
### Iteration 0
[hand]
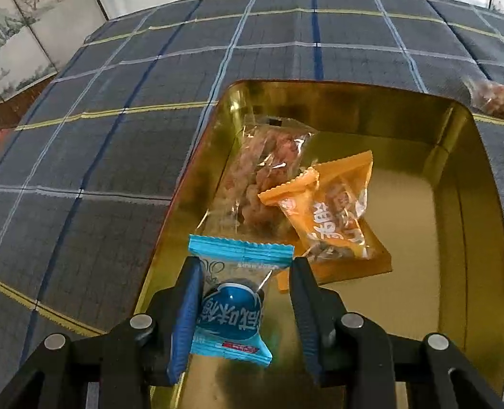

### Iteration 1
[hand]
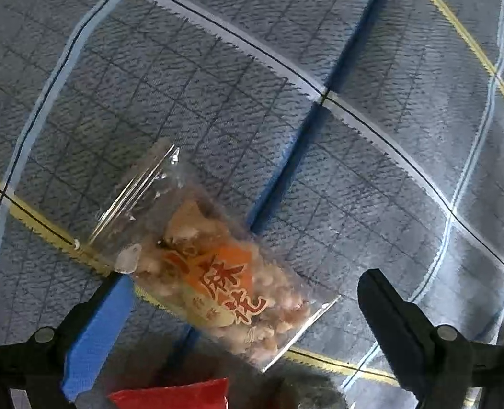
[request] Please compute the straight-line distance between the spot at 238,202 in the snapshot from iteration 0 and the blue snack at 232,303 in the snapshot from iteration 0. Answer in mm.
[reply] 73 millimeters
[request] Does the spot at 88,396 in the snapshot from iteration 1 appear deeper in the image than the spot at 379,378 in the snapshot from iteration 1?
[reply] no
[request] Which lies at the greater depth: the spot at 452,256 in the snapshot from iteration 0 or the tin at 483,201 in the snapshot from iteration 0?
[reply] the spot at 452,256 in the snapshot from iteration 0
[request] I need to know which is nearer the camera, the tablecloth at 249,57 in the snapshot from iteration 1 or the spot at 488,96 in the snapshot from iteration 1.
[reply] the tablecloth at 249,57 in the snapshot from iteration 1
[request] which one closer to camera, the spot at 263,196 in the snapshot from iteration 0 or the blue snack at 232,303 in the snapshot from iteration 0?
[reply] the blue snack at 232,303 in the snapshot from iteration 0
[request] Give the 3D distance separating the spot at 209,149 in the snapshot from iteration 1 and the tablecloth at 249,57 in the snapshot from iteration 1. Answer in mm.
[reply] 41 millimeters
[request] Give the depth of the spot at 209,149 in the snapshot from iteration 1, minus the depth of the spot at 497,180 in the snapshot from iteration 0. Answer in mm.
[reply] -62 millimeters
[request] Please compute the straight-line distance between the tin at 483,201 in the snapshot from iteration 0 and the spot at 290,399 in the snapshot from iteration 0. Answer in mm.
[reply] 156 millimeters
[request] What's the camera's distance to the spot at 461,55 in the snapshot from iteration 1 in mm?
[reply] 130 millimeters
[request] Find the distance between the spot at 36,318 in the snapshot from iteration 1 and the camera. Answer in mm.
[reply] 107 millimeters
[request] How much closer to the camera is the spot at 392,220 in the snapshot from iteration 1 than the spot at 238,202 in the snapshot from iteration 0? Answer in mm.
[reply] 48 millimeters
